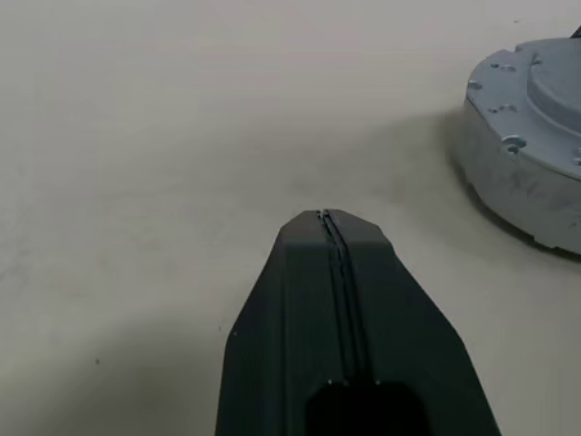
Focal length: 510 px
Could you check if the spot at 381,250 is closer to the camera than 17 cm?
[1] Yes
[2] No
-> 1
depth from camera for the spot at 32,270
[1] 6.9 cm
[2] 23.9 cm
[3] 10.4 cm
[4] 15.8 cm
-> 4
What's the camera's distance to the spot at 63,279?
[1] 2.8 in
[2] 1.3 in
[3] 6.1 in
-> 3
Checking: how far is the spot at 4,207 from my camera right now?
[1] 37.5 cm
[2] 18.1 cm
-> 2
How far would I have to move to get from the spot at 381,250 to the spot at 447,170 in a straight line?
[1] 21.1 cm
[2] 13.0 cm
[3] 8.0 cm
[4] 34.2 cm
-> 2
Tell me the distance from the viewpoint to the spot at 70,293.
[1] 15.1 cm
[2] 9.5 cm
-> 1
